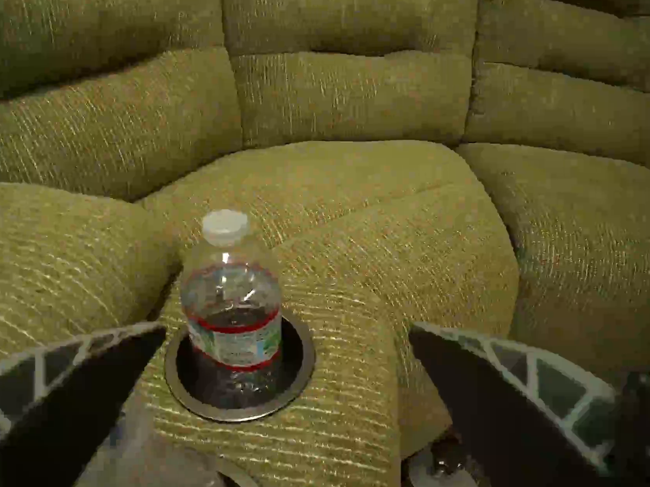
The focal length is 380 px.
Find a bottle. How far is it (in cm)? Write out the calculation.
Pixel: (229, 288)
Endpoints: (185, 315), (280, 302)
Size in pixels = √((280 − 185)² + (315 − 302)²) = 96 px
Real size ≈ 5.9 cm
Depth = focal length × real size ÷ size in pixels = 380 × 5.9 ÷ 96 = 23.4 cm
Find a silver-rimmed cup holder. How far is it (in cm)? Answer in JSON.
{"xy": [188, 368], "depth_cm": 26.6}
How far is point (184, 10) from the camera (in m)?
0.636
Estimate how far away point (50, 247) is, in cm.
23.9
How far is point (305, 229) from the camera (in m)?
0.521
